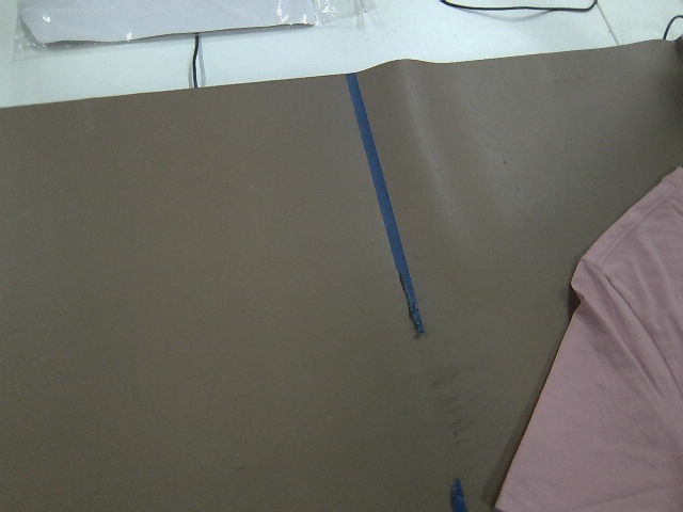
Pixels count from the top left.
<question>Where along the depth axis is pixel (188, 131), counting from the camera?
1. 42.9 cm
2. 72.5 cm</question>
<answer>1</answer>
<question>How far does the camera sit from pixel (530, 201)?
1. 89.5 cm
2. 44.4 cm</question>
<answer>2</answer>
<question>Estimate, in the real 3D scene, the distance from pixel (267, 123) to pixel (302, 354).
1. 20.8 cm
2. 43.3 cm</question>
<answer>1</answer>
